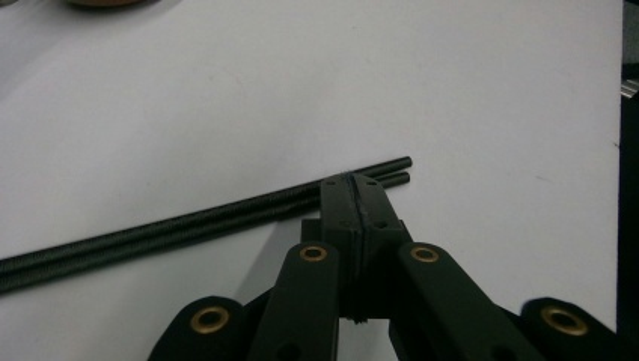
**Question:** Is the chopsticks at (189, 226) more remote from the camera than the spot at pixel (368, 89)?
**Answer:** No.

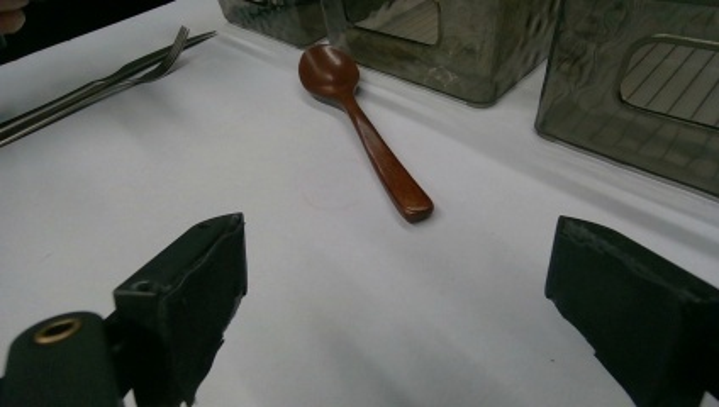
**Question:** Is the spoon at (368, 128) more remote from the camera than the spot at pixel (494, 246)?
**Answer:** Yes.

